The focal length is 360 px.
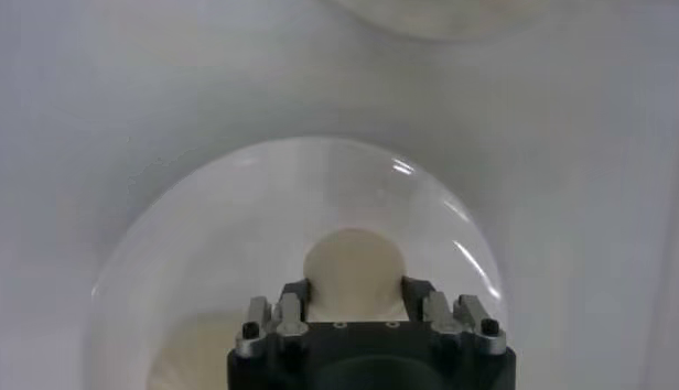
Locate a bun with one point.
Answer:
(354, 260)

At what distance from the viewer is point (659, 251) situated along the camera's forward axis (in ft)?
1.14

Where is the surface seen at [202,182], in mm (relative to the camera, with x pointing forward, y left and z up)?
(244, 92, 8)

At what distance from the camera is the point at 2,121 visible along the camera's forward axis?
9.22 inches

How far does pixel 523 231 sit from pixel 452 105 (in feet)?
0.42

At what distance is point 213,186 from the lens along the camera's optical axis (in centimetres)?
24.6

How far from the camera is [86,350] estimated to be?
0.24m

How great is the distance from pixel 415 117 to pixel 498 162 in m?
0.08

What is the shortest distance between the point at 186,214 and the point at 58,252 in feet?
0.30

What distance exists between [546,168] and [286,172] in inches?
8.91

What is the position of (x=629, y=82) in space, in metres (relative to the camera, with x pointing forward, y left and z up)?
(0.328, -0.264, 0.102)

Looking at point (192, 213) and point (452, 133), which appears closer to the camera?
point (192, 213)

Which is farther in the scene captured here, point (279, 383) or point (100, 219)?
point (100, 219)

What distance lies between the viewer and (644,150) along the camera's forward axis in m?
0.34

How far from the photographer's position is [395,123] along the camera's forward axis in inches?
11.26

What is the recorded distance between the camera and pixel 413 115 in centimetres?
28.8

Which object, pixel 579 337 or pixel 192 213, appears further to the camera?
pixel 579 337

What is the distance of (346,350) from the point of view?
0.14 metres
